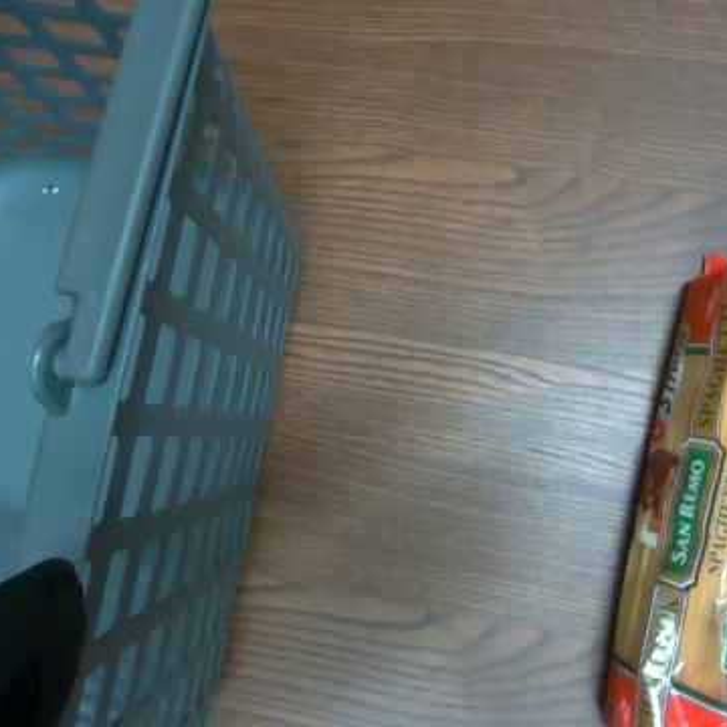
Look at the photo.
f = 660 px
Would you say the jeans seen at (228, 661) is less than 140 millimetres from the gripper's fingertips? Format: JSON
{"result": null}
tool tip to the spaghetti pack, distance please
Report lengths in mm. A rough figure will do. Format: JSON
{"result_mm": 292}
